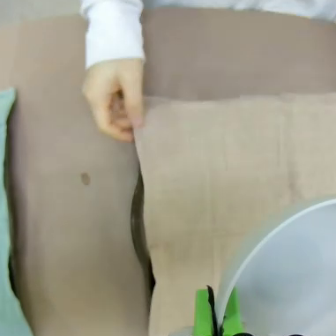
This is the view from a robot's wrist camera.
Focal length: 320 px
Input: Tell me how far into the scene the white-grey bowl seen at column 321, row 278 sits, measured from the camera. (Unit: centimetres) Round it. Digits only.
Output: 15
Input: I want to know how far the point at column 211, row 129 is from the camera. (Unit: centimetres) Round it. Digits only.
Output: 38
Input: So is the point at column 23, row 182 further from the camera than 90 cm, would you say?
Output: no
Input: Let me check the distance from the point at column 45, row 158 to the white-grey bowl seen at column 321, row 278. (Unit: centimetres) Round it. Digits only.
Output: 34
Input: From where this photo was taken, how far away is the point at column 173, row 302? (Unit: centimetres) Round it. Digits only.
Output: 37
